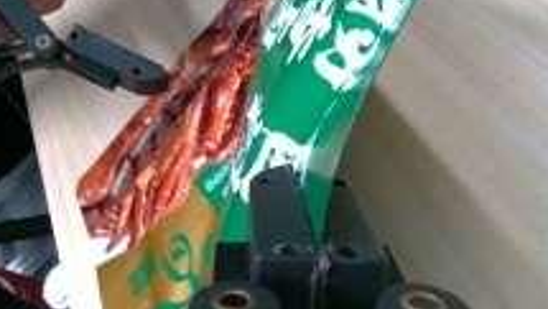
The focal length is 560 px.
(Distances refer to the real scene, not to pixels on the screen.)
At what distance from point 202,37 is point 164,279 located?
109 millimetres

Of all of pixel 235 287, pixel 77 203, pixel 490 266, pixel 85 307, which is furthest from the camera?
pixel 77 203

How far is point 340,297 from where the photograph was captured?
0.079 meters

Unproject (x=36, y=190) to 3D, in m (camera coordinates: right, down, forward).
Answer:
(-0.601, 0.090, 1.364)

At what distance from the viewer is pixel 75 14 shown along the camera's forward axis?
36.4 centimetres

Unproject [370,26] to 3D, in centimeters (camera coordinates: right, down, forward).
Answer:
(1.7, -2.2, 9.8)

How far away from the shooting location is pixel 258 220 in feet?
0.293

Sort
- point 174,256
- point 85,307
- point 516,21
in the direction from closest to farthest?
point 516,21 < point 174,256 < point 85,307

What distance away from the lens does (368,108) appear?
0.205m

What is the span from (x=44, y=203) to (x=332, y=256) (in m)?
1.372

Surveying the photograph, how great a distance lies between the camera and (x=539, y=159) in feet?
0.540

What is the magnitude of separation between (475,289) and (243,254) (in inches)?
3.55

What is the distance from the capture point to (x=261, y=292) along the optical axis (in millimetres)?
73

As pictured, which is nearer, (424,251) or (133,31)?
(424,251)

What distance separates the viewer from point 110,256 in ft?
0.768

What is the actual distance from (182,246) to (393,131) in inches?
3.54

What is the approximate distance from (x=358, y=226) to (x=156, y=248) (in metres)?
0.147

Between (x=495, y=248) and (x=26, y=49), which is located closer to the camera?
(x=495, y=248)

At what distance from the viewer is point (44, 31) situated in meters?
0.204

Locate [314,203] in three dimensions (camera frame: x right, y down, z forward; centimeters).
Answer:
(0.7, 0.8, 9.5)

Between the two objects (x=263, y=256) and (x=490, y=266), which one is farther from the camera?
(x=490, y=266)

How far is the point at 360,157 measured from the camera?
7.81 inches

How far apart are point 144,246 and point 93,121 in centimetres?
10.5
